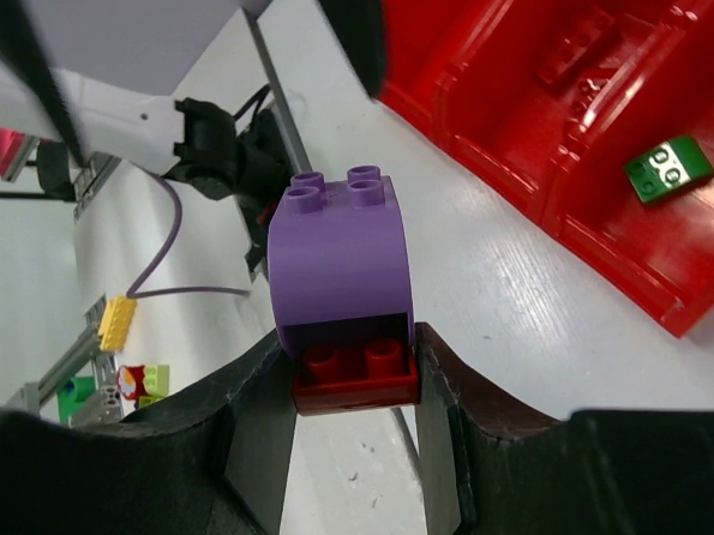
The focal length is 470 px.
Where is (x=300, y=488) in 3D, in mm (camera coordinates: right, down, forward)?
(-62, 243, 516)

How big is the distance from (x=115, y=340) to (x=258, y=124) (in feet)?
1.455

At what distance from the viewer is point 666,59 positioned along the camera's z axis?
26.8 centimetres

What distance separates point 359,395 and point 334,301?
0.027m

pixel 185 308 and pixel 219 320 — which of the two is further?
pixel 185 308

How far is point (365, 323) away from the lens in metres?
0.116

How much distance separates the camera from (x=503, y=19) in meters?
0.343

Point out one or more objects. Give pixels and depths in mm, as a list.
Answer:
- red brick (355, 373): 121 mm
- purple brick (340, 254): 108 mm
- green brick (669, 167): 308 mm

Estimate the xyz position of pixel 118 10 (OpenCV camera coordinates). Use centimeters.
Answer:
(-33.1, -35.7, 66.2)

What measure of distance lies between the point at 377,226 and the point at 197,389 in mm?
53

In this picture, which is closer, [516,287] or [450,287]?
[516,287]

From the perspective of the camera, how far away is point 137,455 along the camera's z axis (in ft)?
0.156

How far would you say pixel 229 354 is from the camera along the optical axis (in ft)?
2.057

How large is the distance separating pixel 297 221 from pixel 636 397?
31.2cm

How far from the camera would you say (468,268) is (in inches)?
16.45

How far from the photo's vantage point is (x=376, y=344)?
0.393 feet

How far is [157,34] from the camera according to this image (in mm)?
709

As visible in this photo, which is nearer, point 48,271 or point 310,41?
point 310,41
